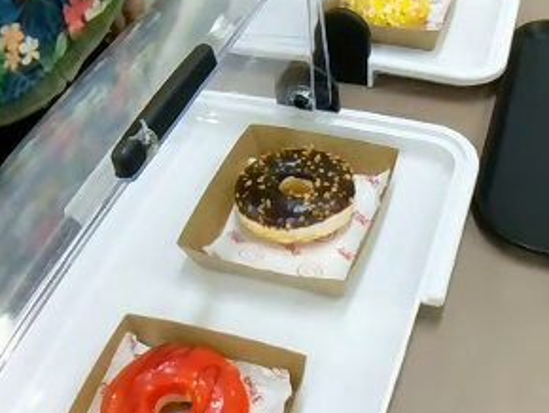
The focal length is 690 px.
Which is the more distant of the spot at x=233, y=319 and the spot at x=101, y=25?
Answer: The spot at x=101, y=25
Is the distance from the camera to the spot at x=436, y=129 greater than the distance to the spot at x=131, y=118? Return a boolean.
Answer: True
Between the spot at x=59, y=137 and the spot at x=186, y=279, what's closest to the camera?
Answer: The spot at x=59, y=137
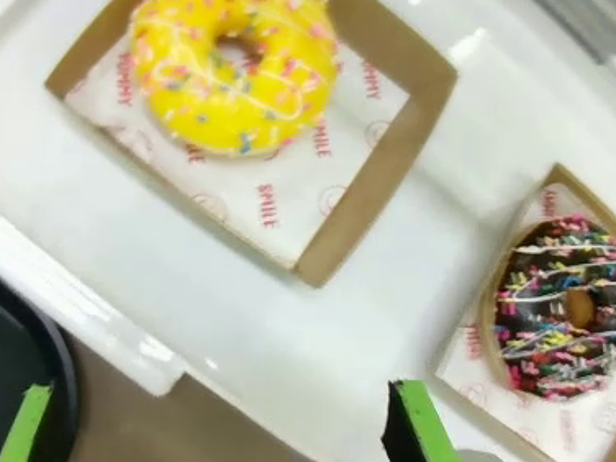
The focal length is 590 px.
Which is the more distant of the spot at x=226, y=108 and the spot at x=339, y=292?
Answer: The spot at x=339, y=292
Between the spot at x=4, y=187 and the spot at x=466, y=64, what's closest to the camera?
Answer: The spot at x=4, y=187
